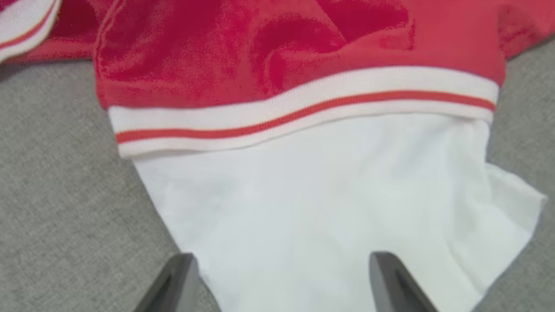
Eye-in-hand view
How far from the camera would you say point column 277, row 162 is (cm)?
I'd say 17.0 cm.
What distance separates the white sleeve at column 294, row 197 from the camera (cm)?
Around 16.3 cm.
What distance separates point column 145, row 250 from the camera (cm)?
The camera is 16.0 cm from point column 145, row 250.
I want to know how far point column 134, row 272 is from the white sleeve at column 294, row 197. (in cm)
Estimated: 6.5 cm.
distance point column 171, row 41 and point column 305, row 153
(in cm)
Looks like 6.6 cm.
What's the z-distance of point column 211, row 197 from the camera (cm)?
Roughly 16.4 cm from the viewpoint.
